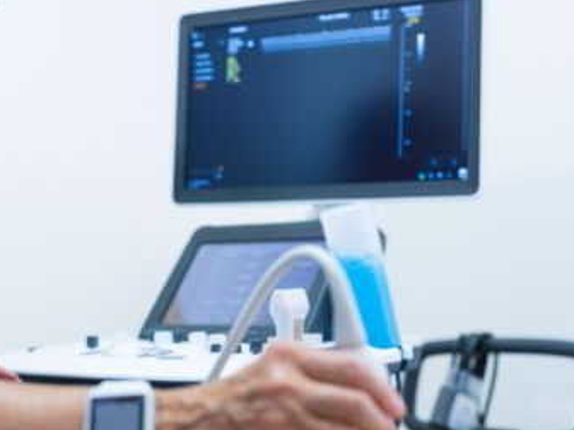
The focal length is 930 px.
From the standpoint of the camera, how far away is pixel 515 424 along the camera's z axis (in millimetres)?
2090

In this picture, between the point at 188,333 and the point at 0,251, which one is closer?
the point at 188,333

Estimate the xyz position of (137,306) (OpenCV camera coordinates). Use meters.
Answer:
(-0.39, 0.24, 2.40)

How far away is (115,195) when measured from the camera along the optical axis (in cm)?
239

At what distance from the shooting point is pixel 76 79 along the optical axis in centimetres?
233

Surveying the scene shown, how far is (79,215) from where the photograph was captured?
7.58ft

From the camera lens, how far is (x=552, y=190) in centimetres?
210

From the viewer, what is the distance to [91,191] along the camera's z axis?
2.34 m

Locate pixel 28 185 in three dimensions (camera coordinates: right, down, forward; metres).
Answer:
(-0.63, -0.07, 2.23)

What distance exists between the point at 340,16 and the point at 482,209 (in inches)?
23.1

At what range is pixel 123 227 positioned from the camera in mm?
2404

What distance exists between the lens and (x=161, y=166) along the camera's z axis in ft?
8.21

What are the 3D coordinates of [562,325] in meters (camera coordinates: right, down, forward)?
(0.60, 0.24, 2.06)

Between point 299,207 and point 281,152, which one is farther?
point 299,207

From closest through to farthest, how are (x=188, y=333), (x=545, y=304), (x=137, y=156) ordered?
(x=188, y=333), (x=545, y=304), (x=137, y=156)

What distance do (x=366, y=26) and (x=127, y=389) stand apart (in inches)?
49.4

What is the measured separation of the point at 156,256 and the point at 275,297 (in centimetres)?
109

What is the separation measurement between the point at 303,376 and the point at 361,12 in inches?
49.2

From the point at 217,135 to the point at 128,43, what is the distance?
636 millimetres

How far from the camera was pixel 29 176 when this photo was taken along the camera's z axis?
2.23 meters

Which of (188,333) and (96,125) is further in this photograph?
(96,125)

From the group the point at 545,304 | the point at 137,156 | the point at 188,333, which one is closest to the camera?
the point at 188,333

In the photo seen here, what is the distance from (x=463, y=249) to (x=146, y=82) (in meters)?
0.95
